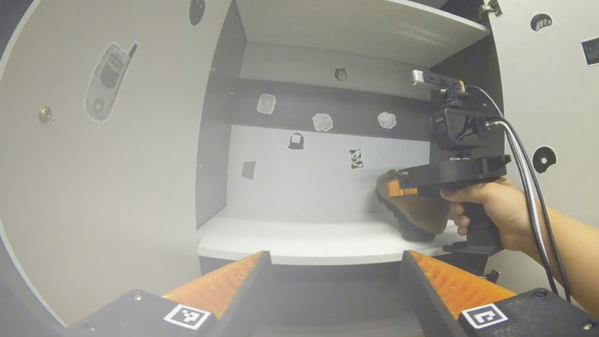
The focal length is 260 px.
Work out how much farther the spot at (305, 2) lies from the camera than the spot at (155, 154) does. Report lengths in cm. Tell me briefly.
By about 16.6 centimeters.

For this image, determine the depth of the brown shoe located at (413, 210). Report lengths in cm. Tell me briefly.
The brown shoe located at (413, 210) sits about 33.0 centimeters away.

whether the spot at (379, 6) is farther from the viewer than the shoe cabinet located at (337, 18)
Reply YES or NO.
NO

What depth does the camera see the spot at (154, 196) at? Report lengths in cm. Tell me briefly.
18.3 centimeters, roughly.

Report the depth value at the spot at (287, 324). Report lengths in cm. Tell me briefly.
It's about 36.1 centimeters away.

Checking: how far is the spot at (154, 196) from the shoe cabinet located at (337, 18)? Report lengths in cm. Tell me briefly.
Roughly 43.6 centimeters.

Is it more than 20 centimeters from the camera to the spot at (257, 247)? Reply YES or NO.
YES

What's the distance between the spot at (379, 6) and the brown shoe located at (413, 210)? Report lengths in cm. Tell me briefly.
It comes to 37.7 centimeters.

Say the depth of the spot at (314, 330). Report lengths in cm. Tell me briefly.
Approximately 34.5 centimeters.

